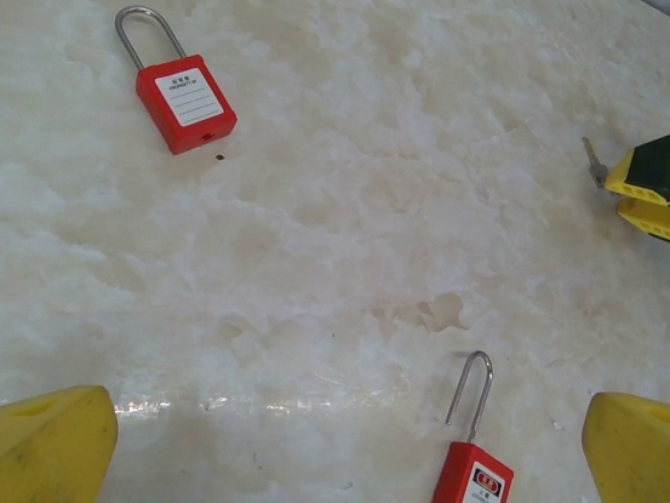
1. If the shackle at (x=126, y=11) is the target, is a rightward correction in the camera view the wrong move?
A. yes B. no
A
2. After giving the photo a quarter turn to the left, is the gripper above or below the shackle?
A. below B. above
B
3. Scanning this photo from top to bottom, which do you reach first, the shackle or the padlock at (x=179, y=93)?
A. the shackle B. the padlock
A
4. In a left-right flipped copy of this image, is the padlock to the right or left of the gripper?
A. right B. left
A
